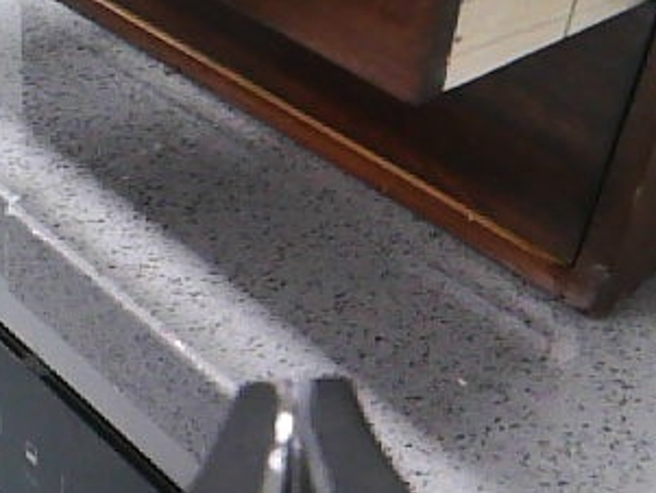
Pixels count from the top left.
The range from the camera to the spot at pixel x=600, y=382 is 35 cm.
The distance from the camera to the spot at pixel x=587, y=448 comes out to 33 cm.
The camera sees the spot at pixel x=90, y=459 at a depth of 44 cm.
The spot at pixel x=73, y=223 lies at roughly 38 cm from the camera.
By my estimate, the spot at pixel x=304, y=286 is 37 cm from the camera.
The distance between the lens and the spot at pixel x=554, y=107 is 35 cm.
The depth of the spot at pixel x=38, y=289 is 39 cm.
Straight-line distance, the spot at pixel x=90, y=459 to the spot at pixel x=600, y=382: 21 cm.
